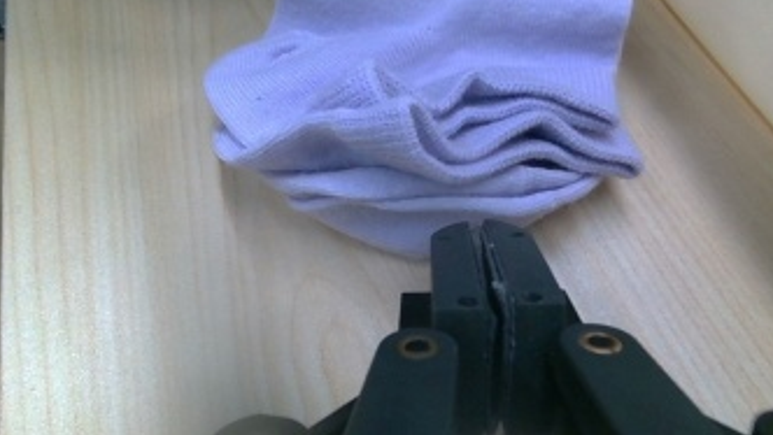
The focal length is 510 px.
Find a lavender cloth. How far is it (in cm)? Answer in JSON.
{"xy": [413, 103], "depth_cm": 8.6}
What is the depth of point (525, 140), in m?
0.115
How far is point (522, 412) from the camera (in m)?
0.073
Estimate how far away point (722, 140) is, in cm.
13.3
